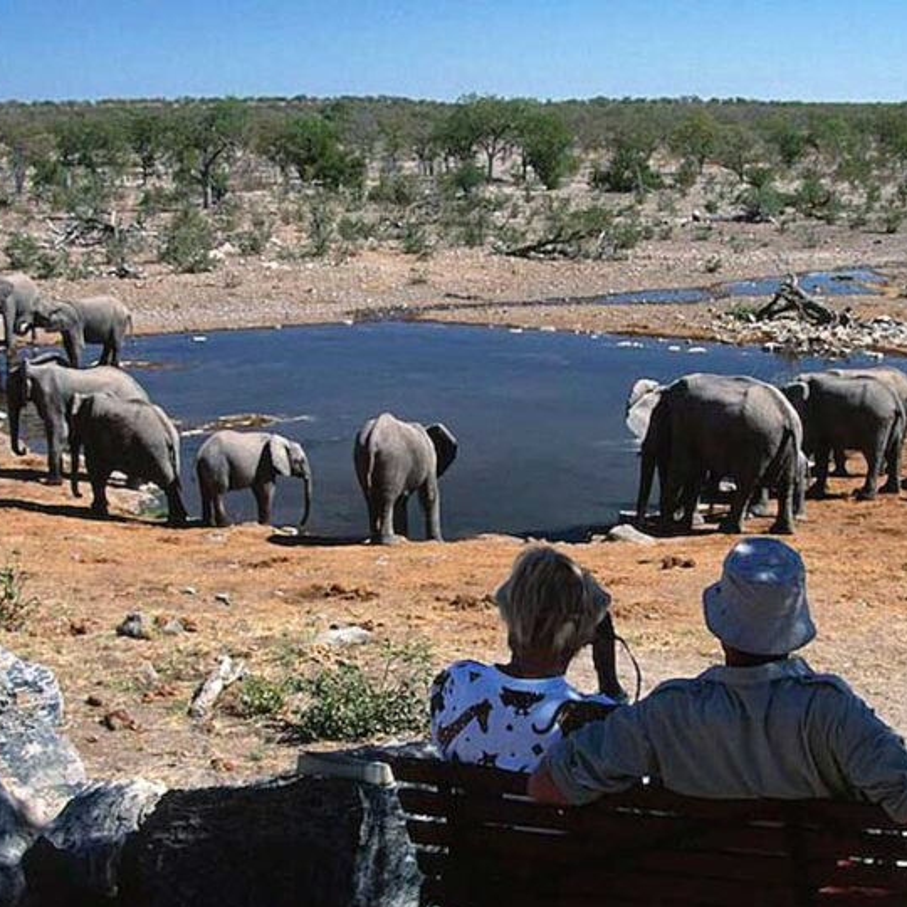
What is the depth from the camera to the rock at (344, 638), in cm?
888.3
